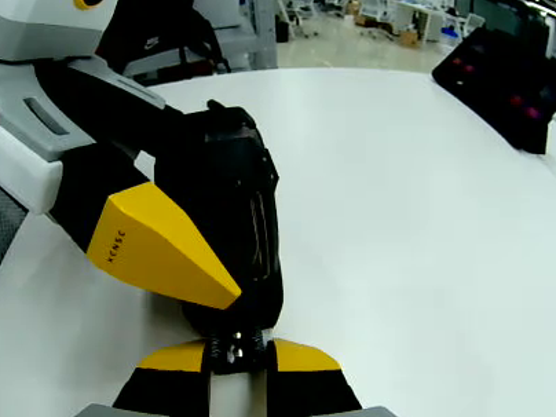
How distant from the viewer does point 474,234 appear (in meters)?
0.18

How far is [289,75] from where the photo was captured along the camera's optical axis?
0.39m

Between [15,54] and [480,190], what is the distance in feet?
1.05

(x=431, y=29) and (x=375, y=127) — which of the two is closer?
(x=375, y=127)

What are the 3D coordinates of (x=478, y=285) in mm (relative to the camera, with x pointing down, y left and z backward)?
(50, -130, -150)

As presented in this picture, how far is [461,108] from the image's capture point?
1.099 ft

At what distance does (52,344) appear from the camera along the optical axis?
11.7 cm

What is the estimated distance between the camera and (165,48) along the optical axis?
74.0cm

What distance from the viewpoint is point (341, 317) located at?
0.14 meters

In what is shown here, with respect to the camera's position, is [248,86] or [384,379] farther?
[248,86]

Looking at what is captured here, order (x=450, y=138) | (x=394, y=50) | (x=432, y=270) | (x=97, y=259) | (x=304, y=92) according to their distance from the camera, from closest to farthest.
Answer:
(x=97, y=259), (x=432, y=270), (x=450, y=138), (x=304, y=92), (x=394, y=50)

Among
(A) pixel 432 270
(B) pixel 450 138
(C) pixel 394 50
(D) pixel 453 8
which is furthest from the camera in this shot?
(D) pixel 453 8

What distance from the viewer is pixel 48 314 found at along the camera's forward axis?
13.0 centimetres

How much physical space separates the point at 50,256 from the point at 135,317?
0.307 feet

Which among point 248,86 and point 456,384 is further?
point 248,86

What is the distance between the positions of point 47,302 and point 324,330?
16.9 cm

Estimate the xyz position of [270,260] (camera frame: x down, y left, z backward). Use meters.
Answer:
(0.021, 0.003, -0.115)

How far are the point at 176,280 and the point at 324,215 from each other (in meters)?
0.13

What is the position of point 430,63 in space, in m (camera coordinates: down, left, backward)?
(-1.575, -1.772, -2.675)

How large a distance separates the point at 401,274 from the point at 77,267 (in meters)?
0.21

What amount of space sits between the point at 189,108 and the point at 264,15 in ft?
1.85

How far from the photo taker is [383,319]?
0.14 meters

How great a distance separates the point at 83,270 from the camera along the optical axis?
15.7 cm
